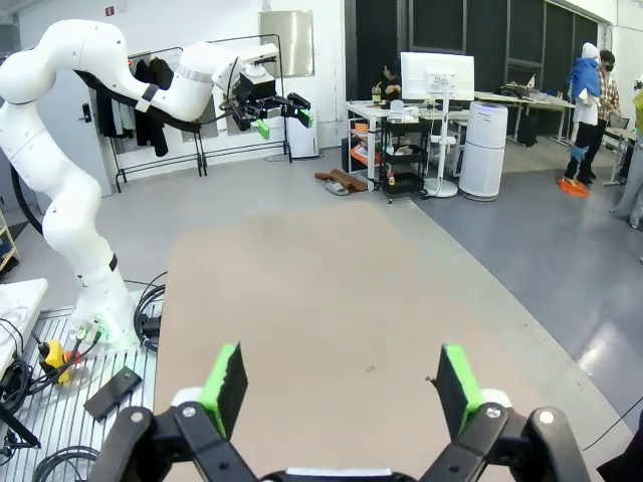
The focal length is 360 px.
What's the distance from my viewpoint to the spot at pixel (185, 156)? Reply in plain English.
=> The depth is 405 cm.
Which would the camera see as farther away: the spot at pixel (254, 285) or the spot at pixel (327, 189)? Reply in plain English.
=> the spot at pixel (327, 189)
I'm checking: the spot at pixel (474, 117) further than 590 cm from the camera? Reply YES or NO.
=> NO
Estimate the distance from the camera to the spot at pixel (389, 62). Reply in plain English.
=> Approximately 432 cm.
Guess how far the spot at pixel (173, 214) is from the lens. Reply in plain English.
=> Somewhere near 314 cm.
